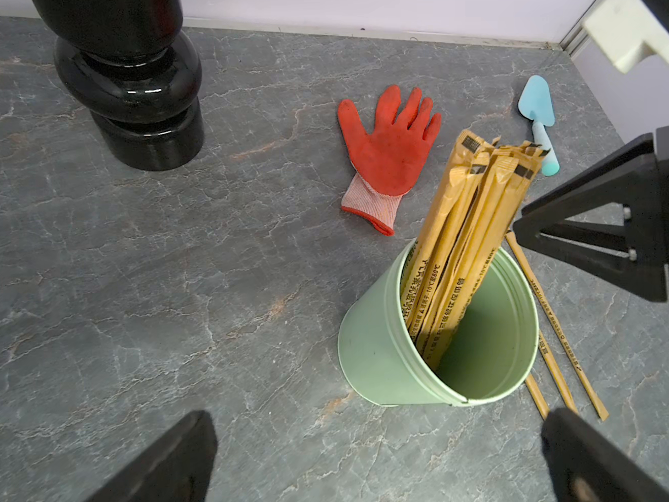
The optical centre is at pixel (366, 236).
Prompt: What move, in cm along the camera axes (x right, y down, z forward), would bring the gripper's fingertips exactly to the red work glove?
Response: (1.8, -14.8, 34.4)

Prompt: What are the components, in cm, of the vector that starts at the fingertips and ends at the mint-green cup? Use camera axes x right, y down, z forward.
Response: (8.6, -0.2, 13.9)

